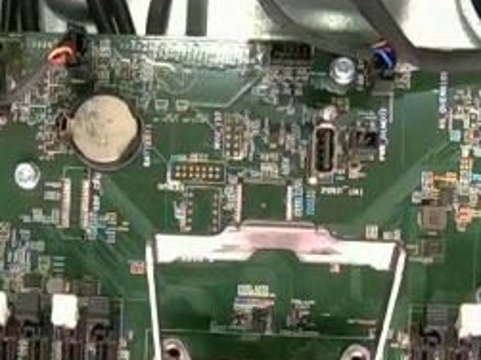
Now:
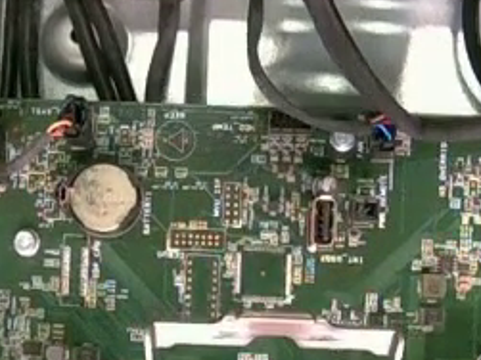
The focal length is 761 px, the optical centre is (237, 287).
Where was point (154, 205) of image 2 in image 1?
[155, 138]
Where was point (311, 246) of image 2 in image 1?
[311, 177]
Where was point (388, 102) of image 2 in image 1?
[389, 23]
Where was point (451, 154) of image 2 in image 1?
[451, 86]
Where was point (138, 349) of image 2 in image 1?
[139, 280]
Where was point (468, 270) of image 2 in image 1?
[468, 203]
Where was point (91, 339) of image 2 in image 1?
[91, 272]
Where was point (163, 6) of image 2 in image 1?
out of view
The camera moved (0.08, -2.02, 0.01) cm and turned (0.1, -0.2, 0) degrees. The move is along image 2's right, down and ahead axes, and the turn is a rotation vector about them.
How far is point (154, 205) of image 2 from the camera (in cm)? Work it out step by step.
In image 1: (155, 138)
Lens distortion: small
Without the rotation = (155, 138) rotated by (-0.1, 0.2, 0) degrees = (158, 139)
Disparity in y = 139 - 205 = -66 px
Pixels from centre = 139 - 287 = -148 px
Depth = (focal length × move down - pixels from centre × move ahead) / disparity = (761 × (-2.02) - (-148) × 0.01) / (-66) = (-1537.22 - (-1.48)) / (-66) = -1535.74 / (-66) = 23.3 cm
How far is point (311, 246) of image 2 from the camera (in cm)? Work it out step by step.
In image 1: (311, 177)
Lens distortion: small
Without the rotation = (311, 177) rotated by (-0.1, 0.2, 0) degrees = (314, 178)
Disparity in y = 178 - 246 = -68 px
Pixels from centre = 178 - 287 = -109 px
Depth = (focal length × move down - pixels from centre × move ahead) / disparity = (761 × (-2.02) - (-109) × 0.01) / (-68) = (-1537.22 - (-1.09)) / (-68) = -1536.13 / (-68) = 22.6 cm
